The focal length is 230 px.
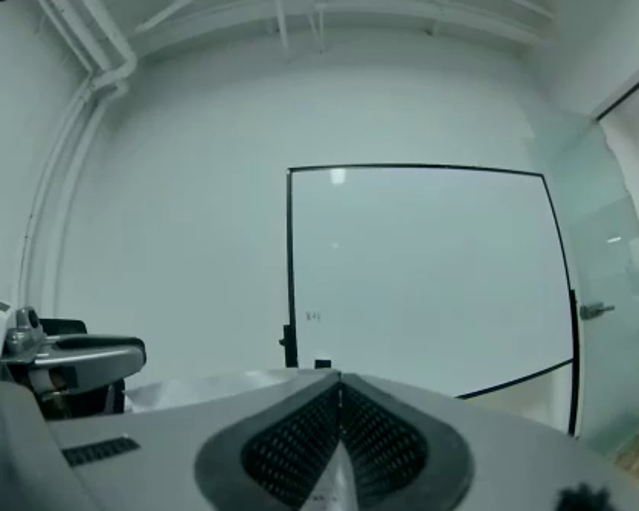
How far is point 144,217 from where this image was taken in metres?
1.211

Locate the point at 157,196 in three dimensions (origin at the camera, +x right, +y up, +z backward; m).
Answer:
(-0.974, 0.354, -1.235)

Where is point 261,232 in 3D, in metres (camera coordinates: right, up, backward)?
(-0.286, 0.112, -1.126)

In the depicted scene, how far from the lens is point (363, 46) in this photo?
55.98 inches

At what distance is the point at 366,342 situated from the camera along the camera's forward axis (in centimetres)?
68.9

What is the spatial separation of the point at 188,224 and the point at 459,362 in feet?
4.565

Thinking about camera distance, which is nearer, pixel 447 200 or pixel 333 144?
pixel 447 200

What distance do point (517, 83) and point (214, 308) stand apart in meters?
2.828

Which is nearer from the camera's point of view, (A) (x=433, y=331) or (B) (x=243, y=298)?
(A) (x=433, y=331)

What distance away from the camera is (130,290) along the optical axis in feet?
3.671

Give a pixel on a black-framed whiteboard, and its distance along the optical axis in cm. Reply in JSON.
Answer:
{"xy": [421, 282], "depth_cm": 71.1}

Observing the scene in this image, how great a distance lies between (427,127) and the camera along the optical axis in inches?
47.25

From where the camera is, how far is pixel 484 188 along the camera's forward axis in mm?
759

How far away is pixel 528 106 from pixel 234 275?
2.457 m

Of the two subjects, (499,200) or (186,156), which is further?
(186,156)

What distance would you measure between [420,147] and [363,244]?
0.837m

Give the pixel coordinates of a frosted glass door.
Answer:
(612, 328)

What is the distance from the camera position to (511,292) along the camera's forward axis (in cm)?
67.5

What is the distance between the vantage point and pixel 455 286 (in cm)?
69.9
